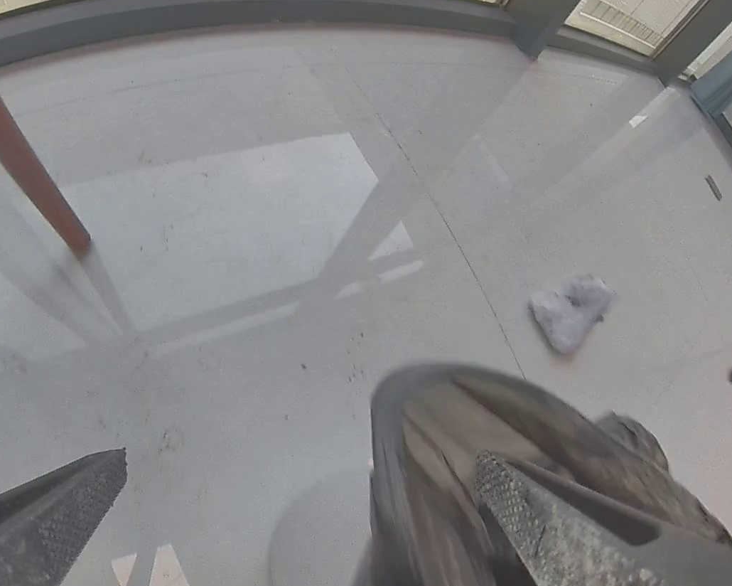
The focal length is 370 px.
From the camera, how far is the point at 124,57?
17.20 inches

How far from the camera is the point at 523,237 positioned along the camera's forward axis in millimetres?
598

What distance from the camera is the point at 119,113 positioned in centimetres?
40.2

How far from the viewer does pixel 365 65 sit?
2.029 feet

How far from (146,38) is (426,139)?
0.51 meters

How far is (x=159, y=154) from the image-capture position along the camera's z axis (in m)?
0.40

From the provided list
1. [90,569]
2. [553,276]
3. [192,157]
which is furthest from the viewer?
[553,276]

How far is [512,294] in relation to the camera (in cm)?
54.5

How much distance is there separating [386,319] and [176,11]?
60.9 centimetres

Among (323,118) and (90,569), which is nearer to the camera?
(90,569)

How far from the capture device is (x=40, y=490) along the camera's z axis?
0.05 m

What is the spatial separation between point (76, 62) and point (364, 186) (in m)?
0.50

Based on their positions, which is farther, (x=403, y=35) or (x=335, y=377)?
(x=403, y=35)

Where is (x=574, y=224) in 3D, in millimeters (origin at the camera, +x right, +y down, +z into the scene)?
(400, -125, 669)

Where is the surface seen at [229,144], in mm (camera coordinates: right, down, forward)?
(-177, -201, 448)

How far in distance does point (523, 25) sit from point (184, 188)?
3.366ft

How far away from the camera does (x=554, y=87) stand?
88.7 centimetres

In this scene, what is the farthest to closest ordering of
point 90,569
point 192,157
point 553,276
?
point 553,276 → point 192,157 → point 90,569

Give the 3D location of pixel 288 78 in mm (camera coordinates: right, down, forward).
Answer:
(-114, -349, 535)

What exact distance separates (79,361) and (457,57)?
901mm

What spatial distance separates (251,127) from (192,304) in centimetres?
27.0

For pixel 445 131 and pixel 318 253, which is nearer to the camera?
pixel 318 253

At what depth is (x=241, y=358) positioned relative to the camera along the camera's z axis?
37.1 cm
